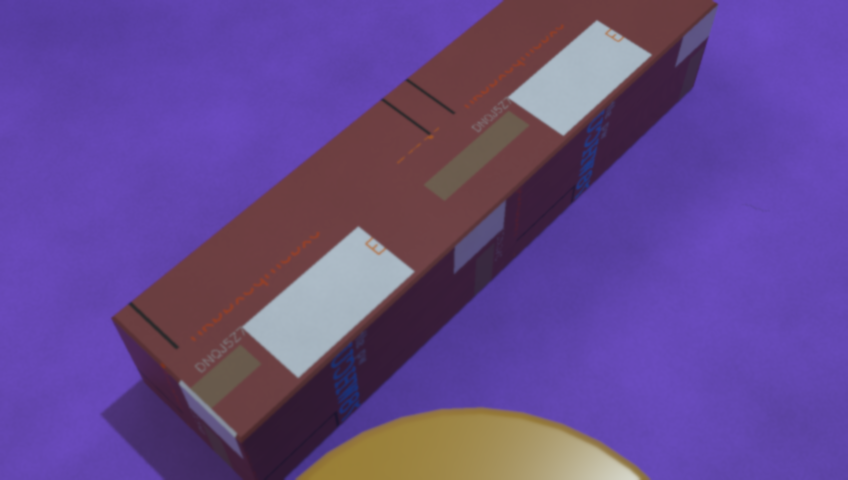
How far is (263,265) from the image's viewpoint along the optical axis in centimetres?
27.3

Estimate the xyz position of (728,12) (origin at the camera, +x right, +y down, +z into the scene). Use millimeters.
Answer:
(104, -78, 372)

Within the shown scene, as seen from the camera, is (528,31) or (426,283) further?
(528,31)

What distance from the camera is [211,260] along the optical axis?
0.274 m

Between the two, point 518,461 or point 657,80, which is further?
point 657,80

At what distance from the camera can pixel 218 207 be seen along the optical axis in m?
0.330

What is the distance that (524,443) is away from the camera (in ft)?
0.553

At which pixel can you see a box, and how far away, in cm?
(403, 221), 28.0 cm

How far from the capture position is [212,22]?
37.2 centimetres

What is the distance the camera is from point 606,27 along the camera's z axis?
31.7 cm

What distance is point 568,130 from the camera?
296 mm

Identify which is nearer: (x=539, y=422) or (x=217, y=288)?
(x=539, y=422)

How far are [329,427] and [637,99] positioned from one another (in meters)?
0.130

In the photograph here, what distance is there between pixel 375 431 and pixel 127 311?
0.117 m

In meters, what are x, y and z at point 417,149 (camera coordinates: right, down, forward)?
(-0.002, -0.024, 0.293)

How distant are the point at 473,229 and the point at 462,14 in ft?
0.392

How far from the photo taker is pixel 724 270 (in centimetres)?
31.6

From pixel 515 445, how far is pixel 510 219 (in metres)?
0.134
